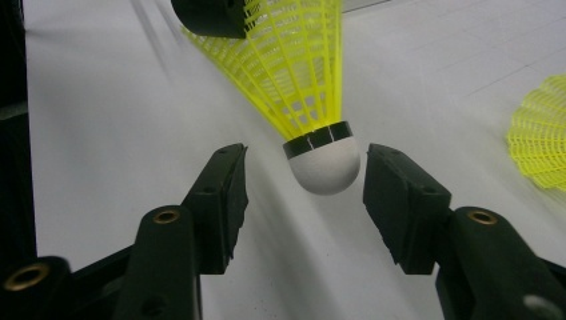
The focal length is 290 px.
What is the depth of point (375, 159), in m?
0.088
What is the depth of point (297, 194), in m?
0.156
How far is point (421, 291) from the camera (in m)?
0.128
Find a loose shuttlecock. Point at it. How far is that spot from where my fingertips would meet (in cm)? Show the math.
Where the fingertips would meet: at (305, 182), depth ≈ 11.2 cm
Loose shuttlecock: at (541, 140), depth ≈ 16.3 cm
Ahead = object depth − fingertip depth = 16.3 − 11.2 = 5.1 cm
Right of the fingertips ≈ 13.9 cm
Down from the fingertips ≈ -2.0 cm
Straight-line distance = √(ahead² + right² + down²) = √(5.1² + 13.9² + (-2.0)²) = 14.9 cm
